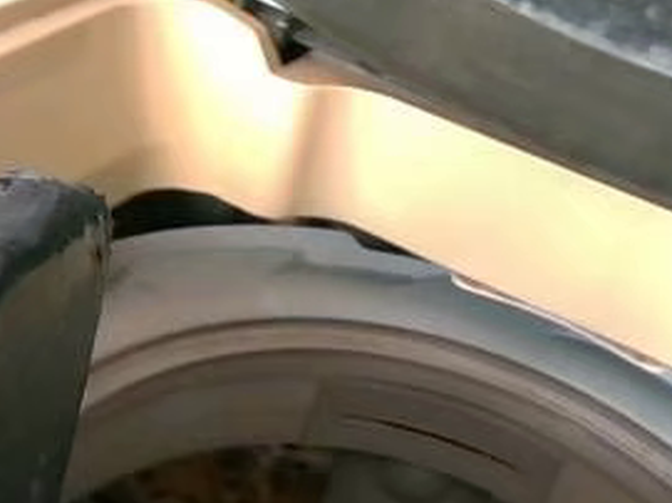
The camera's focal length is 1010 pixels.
the point at (78,231) observed depth	8.9 centimeters
viewer distance to the point at (204,323)	43.8 centimeters
dist the point at (241,142) to the point at (88,315)	32.5 centimeters
lens-to-point at (484,273) distance	42.2 centimeters
the point at (579,323) depth estimate	41.8 centimeters
